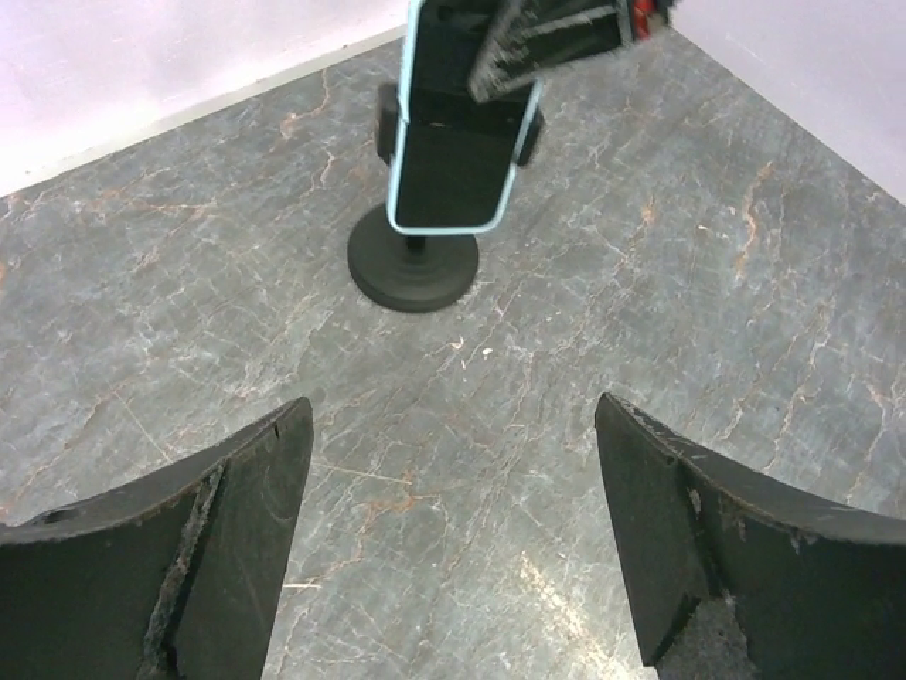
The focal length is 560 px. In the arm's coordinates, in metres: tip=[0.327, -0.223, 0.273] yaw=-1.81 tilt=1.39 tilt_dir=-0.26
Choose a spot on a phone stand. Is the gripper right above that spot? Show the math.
Phone stand: pixel (414, 275)
Spot straight below the gripper: (414, 557)
Error right in the image ≈ -0.009 m
Error up in the image ≈ 0.215 m
Image right, in the arm's axes = (cos(yaw), sin(yaw)) = (cos(-1.81), sin(-1.81)) = (-0.237, -0.972)
Image up, in the arm's axes = (-sin(yaw), cos(yaw)) = (0.972, -0.237)
Move = error right * image right + error up * image up = -0.009 * (-0.237, -0.972) + 0.215 * (0.972, -0.237) = (0.211, -0.042) m
Target = tip + move = (0.327, -0.223) + (0.211, -0.042) = (0.538, -0.265) m
Distance to move = sqrt(0.211^2 + (-0.042)^2) = 0.215 m
Lined up (within 0.02 m)? 0.215 >= 0.02, so no
